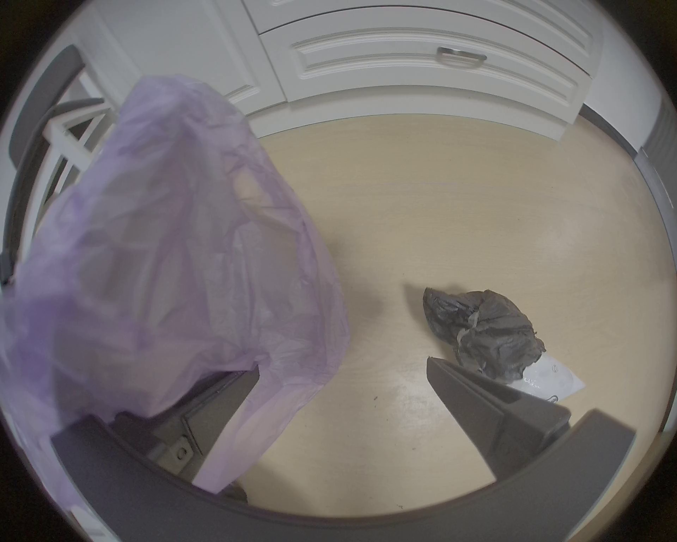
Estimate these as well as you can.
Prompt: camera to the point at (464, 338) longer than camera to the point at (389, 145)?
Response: no

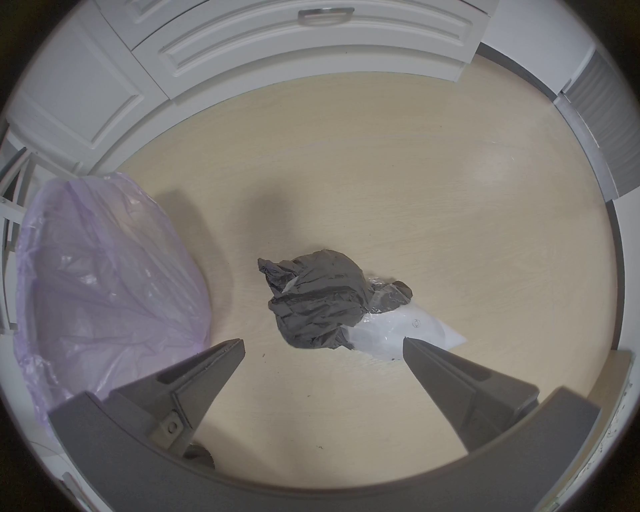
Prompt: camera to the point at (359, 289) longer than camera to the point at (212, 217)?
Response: no

